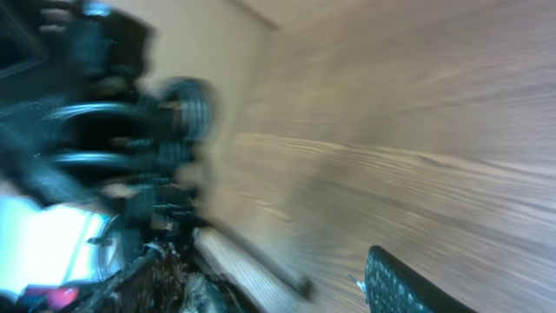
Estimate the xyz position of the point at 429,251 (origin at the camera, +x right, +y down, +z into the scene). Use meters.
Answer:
(0.182, 0.114, 0.331)

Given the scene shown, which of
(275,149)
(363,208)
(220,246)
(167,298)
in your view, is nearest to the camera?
(167,298)

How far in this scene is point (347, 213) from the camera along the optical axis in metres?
0.451

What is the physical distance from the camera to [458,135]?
13.66 inches

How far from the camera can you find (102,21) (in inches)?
8.52

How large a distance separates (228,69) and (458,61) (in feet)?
2.342

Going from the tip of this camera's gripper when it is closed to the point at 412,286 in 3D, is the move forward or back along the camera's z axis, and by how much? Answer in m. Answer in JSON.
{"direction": "back", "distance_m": 0.029}

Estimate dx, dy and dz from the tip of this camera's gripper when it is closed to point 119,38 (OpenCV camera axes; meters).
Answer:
(-0.127, -0.129, 0.132)

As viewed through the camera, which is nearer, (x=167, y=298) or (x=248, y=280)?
(x=167, y=298)

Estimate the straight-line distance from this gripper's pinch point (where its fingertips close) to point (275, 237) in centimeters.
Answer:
50.9

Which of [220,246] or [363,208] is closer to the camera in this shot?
[363,208]

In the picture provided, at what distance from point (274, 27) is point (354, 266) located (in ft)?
2.701

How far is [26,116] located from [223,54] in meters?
0.844

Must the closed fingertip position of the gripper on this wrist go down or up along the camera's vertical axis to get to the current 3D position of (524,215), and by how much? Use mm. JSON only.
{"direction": "down", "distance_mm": 24}

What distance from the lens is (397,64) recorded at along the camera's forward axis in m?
0.466

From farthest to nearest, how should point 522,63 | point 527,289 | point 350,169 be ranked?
point 350,169 → point 522,63 → point 527,289

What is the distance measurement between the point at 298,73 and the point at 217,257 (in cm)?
54.2

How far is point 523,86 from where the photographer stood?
30.7 cm

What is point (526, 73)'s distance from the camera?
0.308 m

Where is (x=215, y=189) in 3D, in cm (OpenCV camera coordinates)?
(-20.2, 11.5, 95.1)

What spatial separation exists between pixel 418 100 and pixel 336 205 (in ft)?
0.678

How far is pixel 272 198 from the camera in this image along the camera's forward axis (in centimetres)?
64.6

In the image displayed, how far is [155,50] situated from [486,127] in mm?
834

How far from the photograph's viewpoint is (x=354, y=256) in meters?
0.414

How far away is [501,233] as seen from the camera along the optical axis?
11.04 inches

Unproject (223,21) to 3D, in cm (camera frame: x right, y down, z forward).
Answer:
(-17.0, -43.5, 91.6)

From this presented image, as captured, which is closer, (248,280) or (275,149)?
(248,280)
